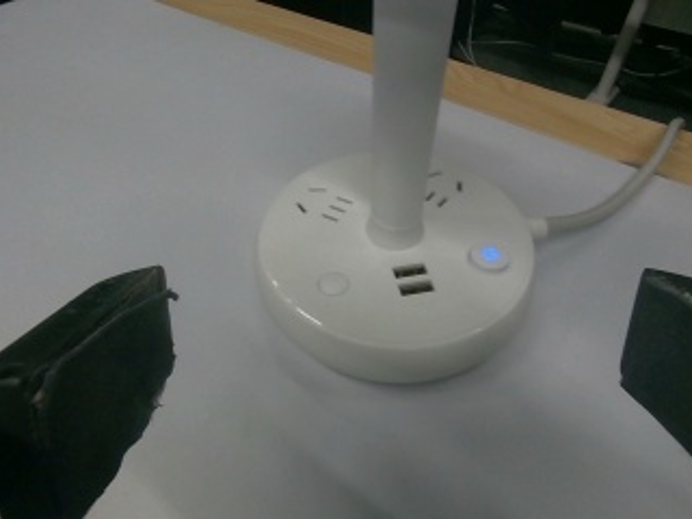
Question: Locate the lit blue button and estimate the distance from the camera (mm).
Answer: <489, 256>, 186 mm

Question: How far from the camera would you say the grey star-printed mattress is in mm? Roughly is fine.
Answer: There isn't a grey star-printed mattress in this view.

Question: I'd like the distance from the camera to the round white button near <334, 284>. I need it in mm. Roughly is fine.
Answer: about 180 mm

